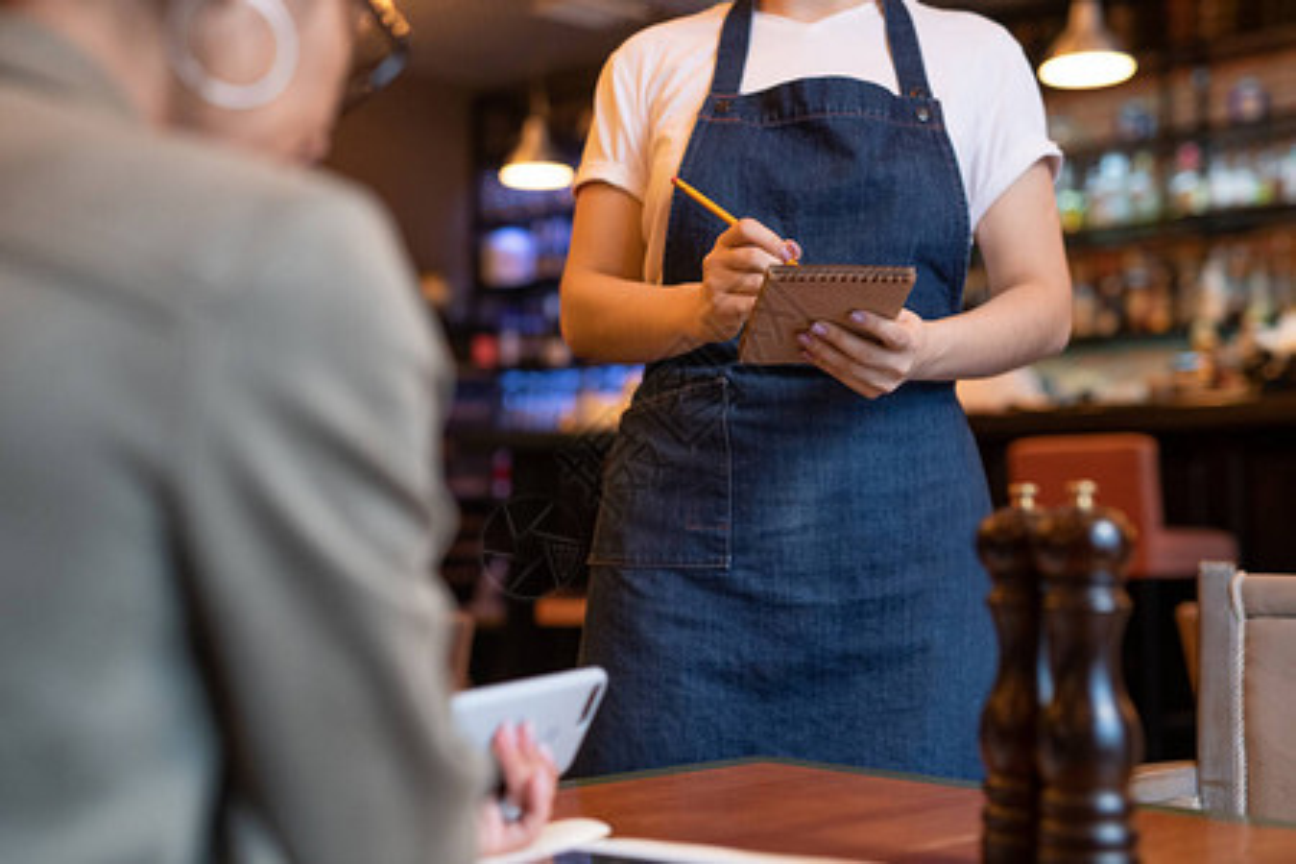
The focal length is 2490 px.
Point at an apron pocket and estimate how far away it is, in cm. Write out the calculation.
Position in the image: (669, 482)
Edge pixels: (646, 565), (698, 381)
Span in pixels = sqrt((698 - 646)^2 + (565 - 381)^2) = 191 px
True span ≈ 18.9 cm
Depth = focal length * true span / span in pixels = 2490 * 18.9 / 191 = 246.4 cm
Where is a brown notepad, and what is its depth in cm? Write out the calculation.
Position in the image: (816, 303)
Edge pixels: (738, 341), (911, 269)
Span in pixels = sqrt((911 - 738)^2 + (341 - 269)^2) = 187 px
True span ≈ 17.1 cm
Depth = focal length * true span / span in pixels = 2490 * 17.1 / 187 = 227.7 cm
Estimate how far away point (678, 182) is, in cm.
247.3
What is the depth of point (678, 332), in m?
2.433
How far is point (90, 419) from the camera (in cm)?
135.4
